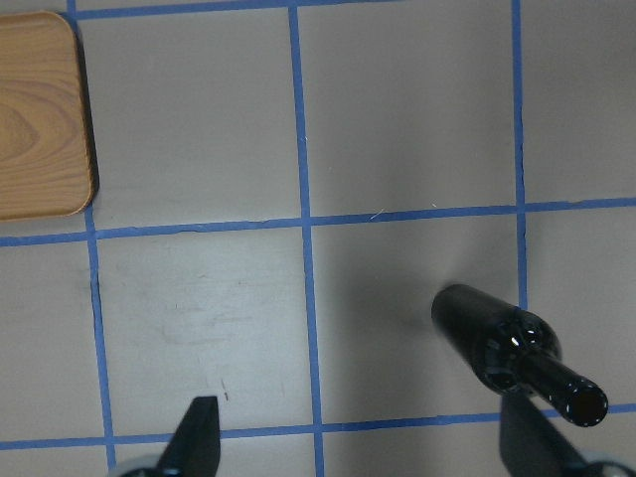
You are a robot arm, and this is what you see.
tool tip to the bottle @ (511, 348) along axis: 18.4 centimeters
the bottle @ (511, 348) left/right of gripper: Right
